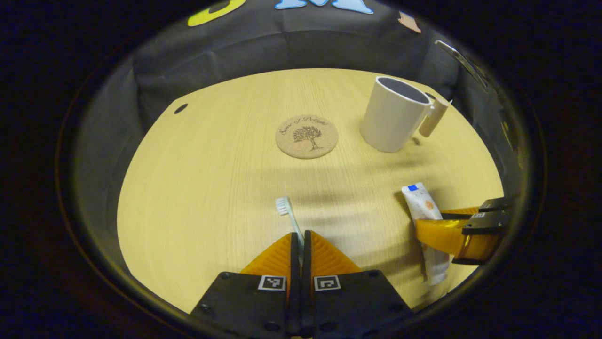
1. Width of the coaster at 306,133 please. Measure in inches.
Maybe 4.1 in.
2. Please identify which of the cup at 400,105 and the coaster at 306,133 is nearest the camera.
Going with the cup.
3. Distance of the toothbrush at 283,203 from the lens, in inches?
I'd say 7.3 in.
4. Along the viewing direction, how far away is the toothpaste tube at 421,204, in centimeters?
The depth is 14.3 cm.
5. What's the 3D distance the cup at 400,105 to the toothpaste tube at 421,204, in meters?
Close to 0.141 m.
